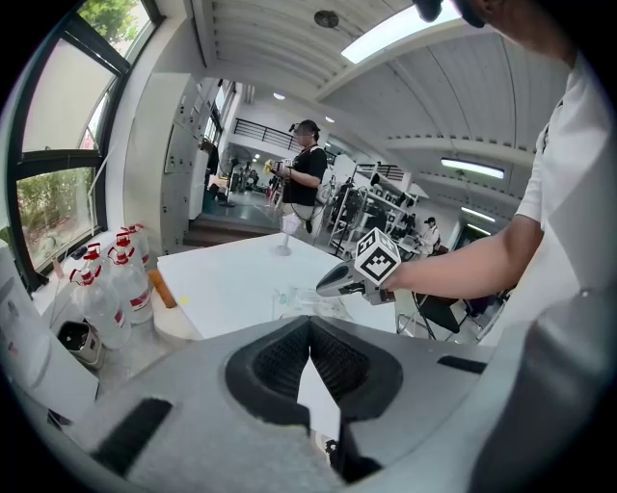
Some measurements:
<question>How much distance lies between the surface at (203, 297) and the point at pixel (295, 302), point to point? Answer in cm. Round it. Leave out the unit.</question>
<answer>23</answer>
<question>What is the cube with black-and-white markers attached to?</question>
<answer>The handheld gripper</answer>
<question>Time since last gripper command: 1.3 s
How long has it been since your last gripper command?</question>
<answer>It has been 1.3 s since my last gripper command.</answer>
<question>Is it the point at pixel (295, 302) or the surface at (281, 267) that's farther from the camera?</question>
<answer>surface at (281, 267)</answer>
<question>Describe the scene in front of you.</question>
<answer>A white table stands in a bright indoor workspace, with several clear bottles with red parts near a window on the left. A person on the right reaches over the table with a handheld gripper, and another person in a dark top stands beyond it. Shelves, equipment and more of the room are visible in the background under ceiling lights.</answer>
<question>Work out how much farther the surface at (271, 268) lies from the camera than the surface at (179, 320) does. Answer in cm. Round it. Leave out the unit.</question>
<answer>30</answer>
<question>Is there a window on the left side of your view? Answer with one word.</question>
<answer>Yes</answer>
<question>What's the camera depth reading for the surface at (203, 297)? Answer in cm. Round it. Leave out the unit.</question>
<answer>31</answer>
